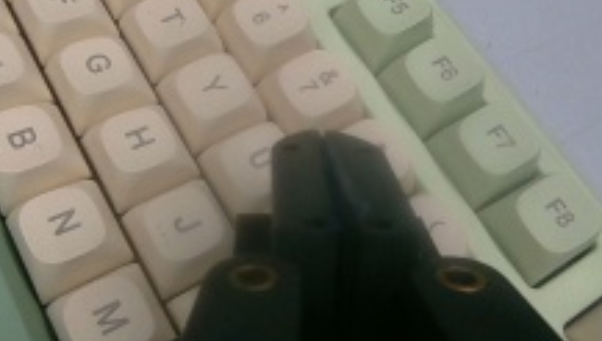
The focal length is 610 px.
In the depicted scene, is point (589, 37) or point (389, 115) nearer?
point (389, 115)

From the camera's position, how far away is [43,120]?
11.1 cm

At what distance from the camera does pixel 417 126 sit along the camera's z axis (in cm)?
13.1

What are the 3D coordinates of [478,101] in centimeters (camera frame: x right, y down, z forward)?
(3.8, -1.5, 13.1)

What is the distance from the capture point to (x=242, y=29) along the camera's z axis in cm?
12.9

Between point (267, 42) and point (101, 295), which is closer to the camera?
point (101, 295)

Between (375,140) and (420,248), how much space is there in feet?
0.15

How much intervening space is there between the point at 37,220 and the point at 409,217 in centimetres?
6.4

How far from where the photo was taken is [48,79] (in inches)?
4.76

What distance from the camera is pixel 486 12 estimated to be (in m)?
0.20

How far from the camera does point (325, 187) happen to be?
0.09 metres

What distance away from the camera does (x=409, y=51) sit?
0.441ft

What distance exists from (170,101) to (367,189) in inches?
2.14

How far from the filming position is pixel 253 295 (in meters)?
0.07

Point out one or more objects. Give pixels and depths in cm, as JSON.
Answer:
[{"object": "keyboard", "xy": [31, 84], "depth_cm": 11.6}]

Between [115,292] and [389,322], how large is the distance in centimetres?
4.8

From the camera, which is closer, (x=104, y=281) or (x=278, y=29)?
(x=104, y=281)

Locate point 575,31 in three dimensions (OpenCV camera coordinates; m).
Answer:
(0.093, -0.047, 0.207)
